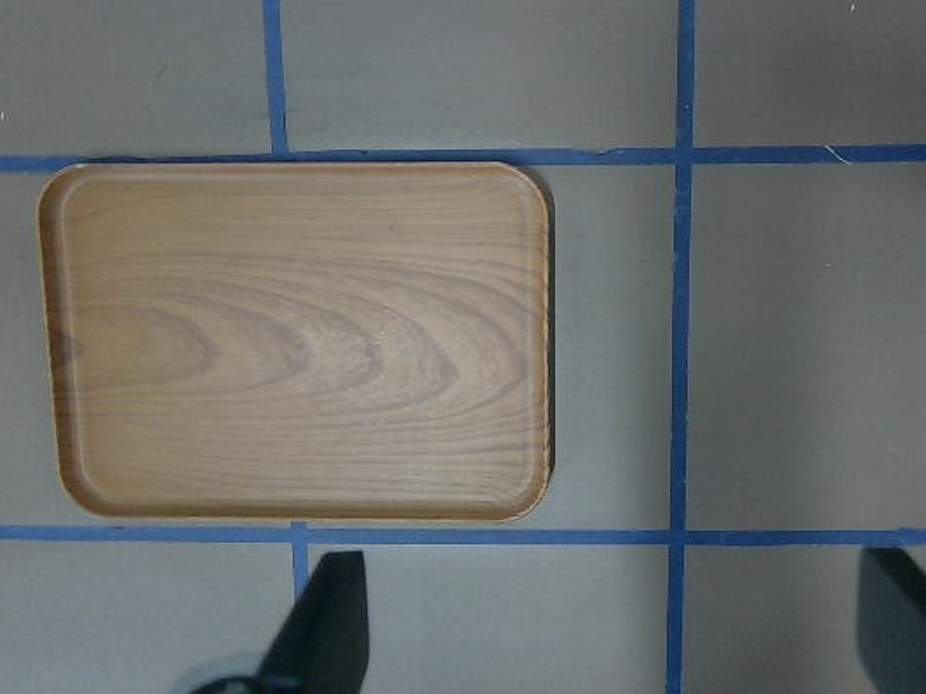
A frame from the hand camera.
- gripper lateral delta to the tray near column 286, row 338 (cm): left 17.6
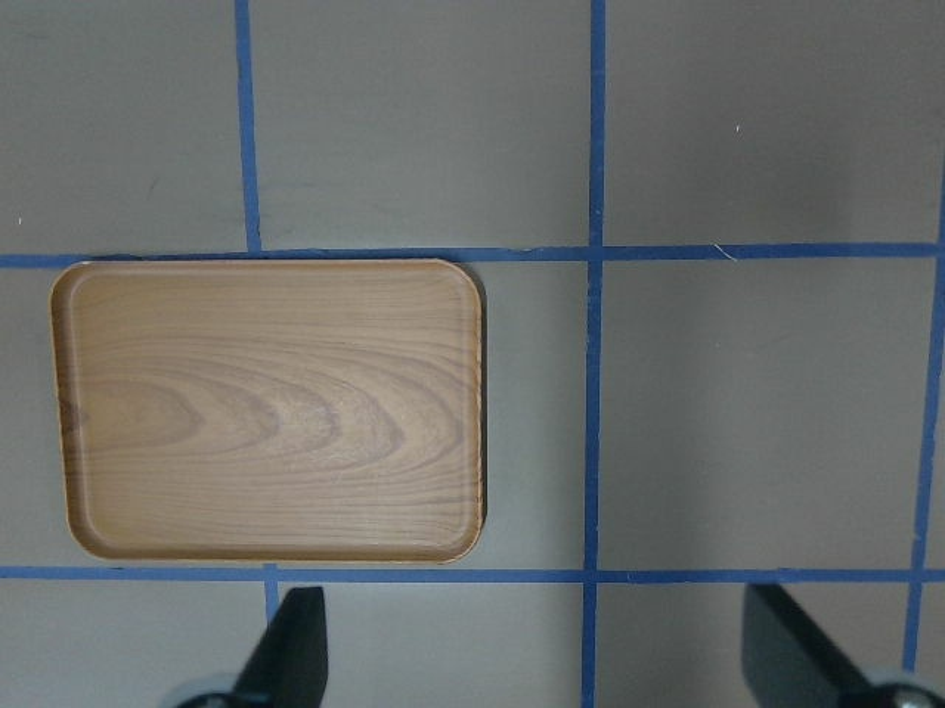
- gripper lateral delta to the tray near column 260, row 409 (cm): left 17.4
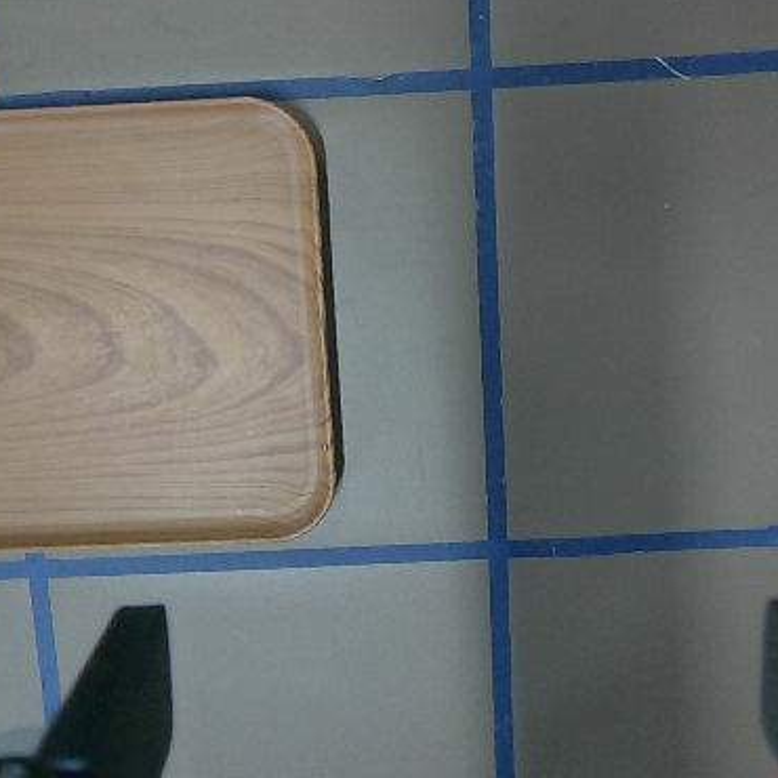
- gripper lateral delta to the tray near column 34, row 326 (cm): left 19.1
